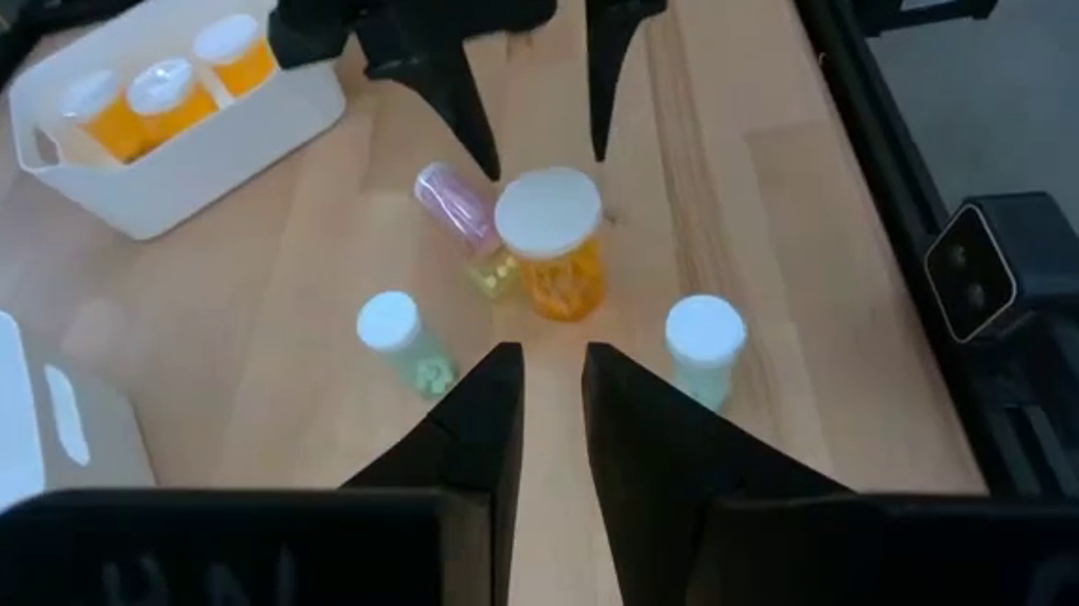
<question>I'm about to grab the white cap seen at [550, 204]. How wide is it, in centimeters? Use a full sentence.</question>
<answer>The estimated width of the white cap seen at [550, 204] is 4.5 centimeters.</answer>
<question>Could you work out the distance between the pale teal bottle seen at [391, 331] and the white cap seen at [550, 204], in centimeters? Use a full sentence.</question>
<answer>The estimated distance from the white cap seen at [550, 204] to the pale teal bottle seen at [391, 331] is 8.5 centimeters.</answer>
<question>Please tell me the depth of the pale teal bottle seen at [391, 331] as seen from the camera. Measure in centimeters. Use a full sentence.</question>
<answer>The pale teal bottle seen at [391, 331] appears at a camera distance of 24.7 centimeters.</answer>
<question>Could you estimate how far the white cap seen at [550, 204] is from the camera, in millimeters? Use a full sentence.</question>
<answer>Measured from the camera, the white cap seen at [550, 204] is 258 millimeters away.</answer>
